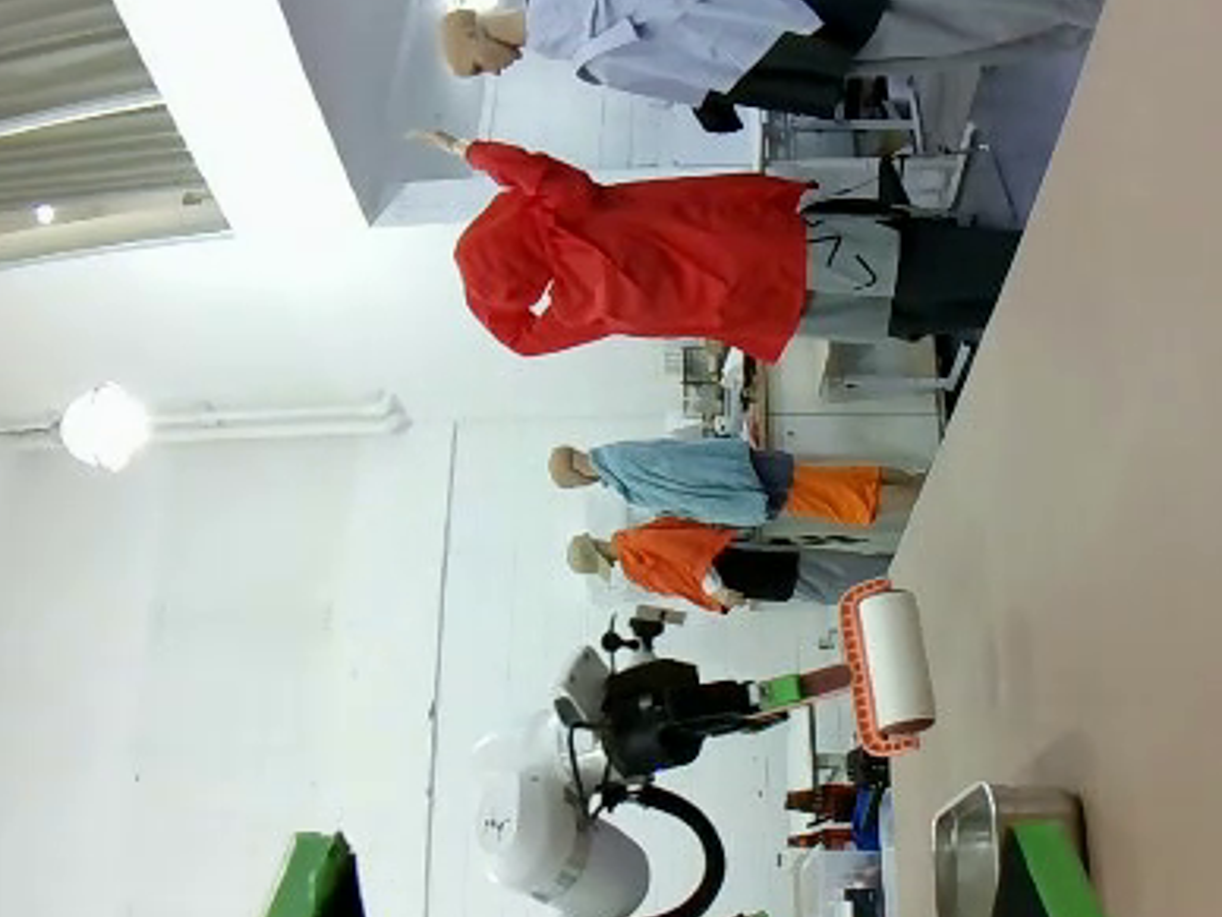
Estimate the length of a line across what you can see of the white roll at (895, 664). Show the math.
True size: about 10.6 cm
Endpoints: (883, 594), (908, 734)
Size in the image = sqrt((908 - 883)^2 + (734 - 594)^2) = 142 px
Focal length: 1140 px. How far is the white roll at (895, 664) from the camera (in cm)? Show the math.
Depth = focal length * true size / size in the image = 1140 * 10.6 / 142 = 85.1 cm
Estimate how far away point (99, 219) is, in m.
4.576
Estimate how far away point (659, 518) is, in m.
5.335
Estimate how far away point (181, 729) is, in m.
4.621
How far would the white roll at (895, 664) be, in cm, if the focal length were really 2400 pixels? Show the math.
Depth = focal length * true size / size in the image = 2400 * 10.6 / 142 = 179.2 cm
